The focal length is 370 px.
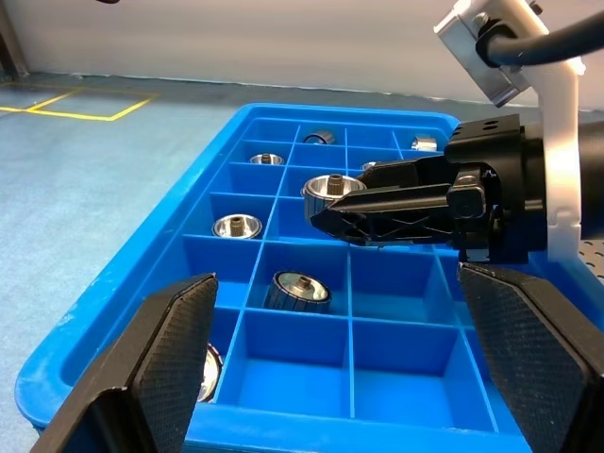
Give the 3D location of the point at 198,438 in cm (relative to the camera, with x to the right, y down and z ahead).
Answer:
(-3.1, 6.2, 10.9)

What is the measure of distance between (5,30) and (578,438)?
1.015m

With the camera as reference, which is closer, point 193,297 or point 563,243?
point 193,297

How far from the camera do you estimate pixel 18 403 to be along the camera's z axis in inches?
4.54

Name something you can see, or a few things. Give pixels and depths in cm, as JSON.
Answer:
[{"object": "roller", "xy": [333, 187], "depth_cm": 22.8}]

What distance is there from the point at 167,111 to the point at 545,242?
1.759 feet

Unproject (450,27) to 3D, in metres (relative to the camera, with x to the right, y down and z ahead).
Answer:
(0.054, -0.074, 0.135)

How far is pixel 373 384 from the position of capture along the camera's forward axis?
0.183 metres

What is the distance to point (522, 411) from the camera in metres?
0.076

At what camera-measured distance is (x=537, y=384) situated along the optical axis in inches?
2.76

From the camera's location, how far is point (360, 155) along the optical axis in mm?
320

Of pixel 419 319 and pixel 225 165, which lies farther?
pixel 225 165

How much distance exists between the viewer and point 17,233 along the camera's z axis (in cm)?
28.1

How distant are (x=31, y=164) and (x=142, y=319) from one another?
403 mm

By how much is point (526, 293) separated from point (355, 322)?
0.333 feet

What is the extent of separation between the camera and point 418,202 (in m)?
0.153

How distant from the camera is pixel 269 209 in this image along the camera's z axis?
261 millimetres
